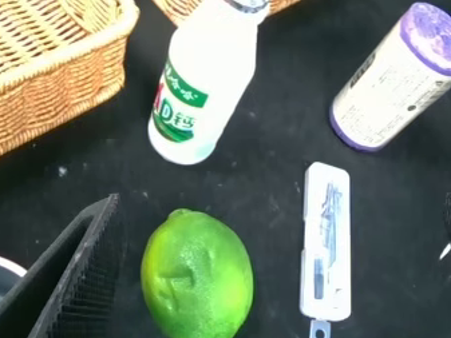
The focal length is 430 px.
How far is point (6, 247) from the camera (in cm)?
25.8
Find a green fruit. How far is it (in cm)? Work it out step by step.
Pixel: (197, 267)
Opposite edges: (150, 238), (243, 321)
Apparent span = sqrt((243 - 150)^2 + (321 - 238)^2) = 125 px
Real span ≈ 7.1 cm
Depth = focal length * real span / apparent span = 430 * 7.1 / 125 = 24.4 cm
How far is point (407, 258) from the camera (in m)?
0.37
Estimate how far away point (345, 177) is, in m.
0.36
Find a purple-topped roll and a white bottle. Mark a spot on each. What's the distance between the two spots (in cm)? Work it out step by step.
Purple-topped roll: at (423, 58), depth ≈ 30.4 cm
White bottle: at (209, 70), depth ≈ 23.9 cm
Offset in the image plane ≈ 14.8 cm
Depth offset = 30.4 - 23.9 = 6.5 cm
Straight-line distance = sqrt(offset in the image plane^2 + depth offset^2) = sqrt(14.8^2 + 6.5^2) = 16.2 cm
